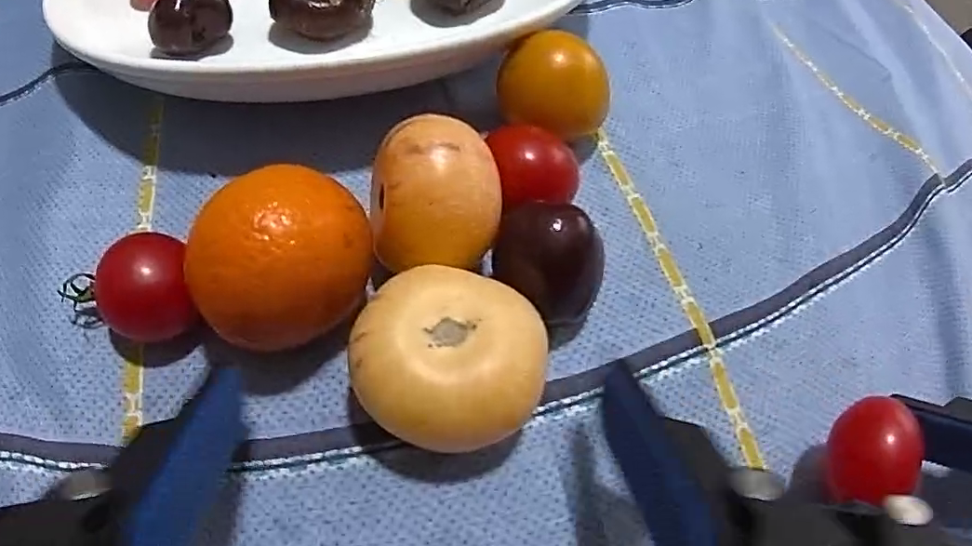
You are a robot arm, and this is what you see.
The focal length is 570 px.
Taking error as where the robot ended minus where it should be, in image x increasing rightward: if it should be at the orange fruit at x=279, y=254 but ended at the red tomato at x=873, y=447, is the error positive or negative?
(1) positive
(2) negative

1

Numbering the items starting from the image's left edge, which gets number 1, the orange fruit at x=279, y=254 or the red tomato at x=873, y=447?
(1) the orange fruit
(2) the red tomato

1

Measuring distance in pixels from the image's bottom edge, which of the red tomato at x=873, y=447 or the orange fruit at x=279, y=254 is closer?
(1) the red tomato
(2) the orange fruit

1

